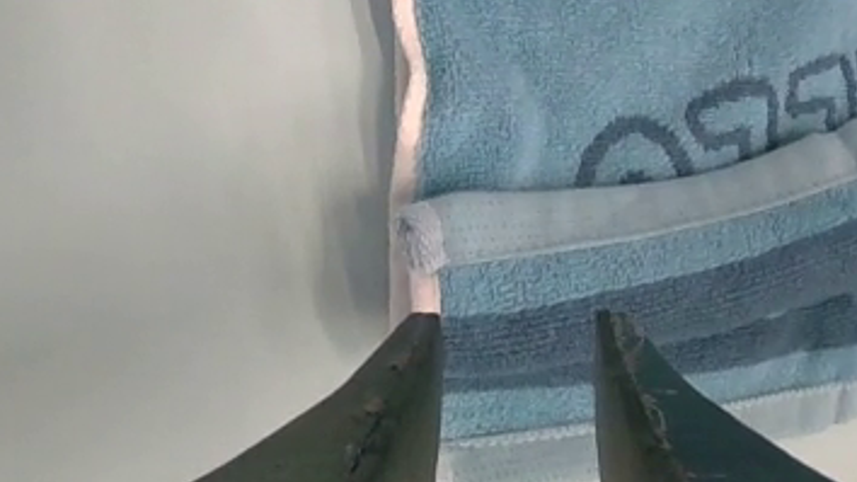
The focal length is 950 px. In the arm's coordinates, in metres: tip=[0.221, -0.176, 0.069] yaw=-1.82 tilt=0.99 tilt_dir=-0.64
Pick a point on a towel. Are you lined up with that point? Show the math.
Towel: pixel (763, 93)
Where the gripper would land if lowered vertically: (362, 287)
Error right in the image: about 0.108 m
Error up in the image: about 0.046 m
Image right, in the arm's axes = (cos(yaw), sin(yaw)) = (cos(-1.82), sin(-1.82)) = (-0.247, -0.969)
Image up, in the arm's axes = (-sin(yaw), cos(yaw)) = (0.969, -0.247)
Move = error right * image right + error up * image up = 0.108 * (-0.247, -0.969) + 0.046 * (0.969, -0.247) = (0.018, -0.116) m
Goal = tip + move = (0.221, -0.176) + (0.018, -0.116) = (0.239, -0.292) m
Length of the move = sqrt(0.018^2 + (-0.116)^2) = 0.117 m
Lined up (within 0.02 m)? 0.117 >= 0.02, so no
